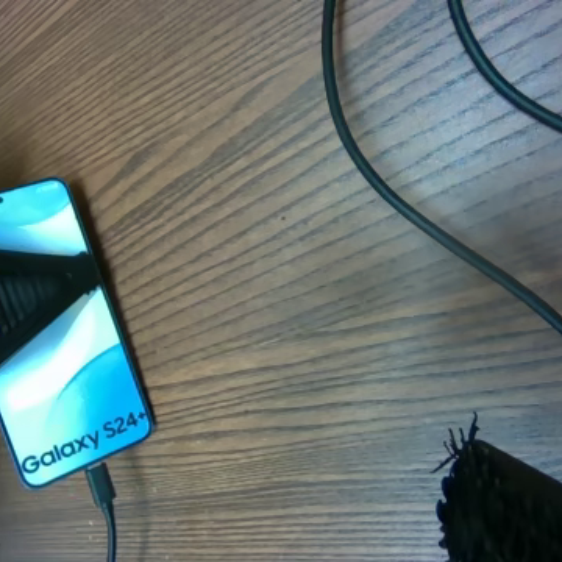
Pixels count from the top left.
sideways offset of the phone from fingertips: 8.0 cm to the left
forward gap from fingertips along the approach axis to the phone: 15.6 cm
